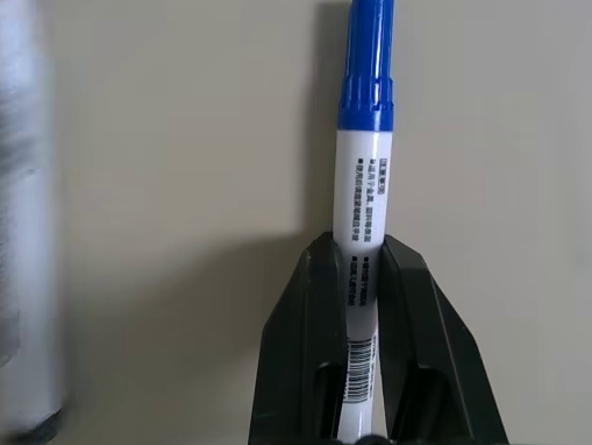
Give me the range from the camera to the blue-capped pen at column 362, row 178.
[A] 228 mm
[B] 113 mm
B
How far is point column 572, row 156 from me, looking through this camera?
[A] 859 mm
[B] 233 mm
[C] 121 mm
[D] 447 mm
C
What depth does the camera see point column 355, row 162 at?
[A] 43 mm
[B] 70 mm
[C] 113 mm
C
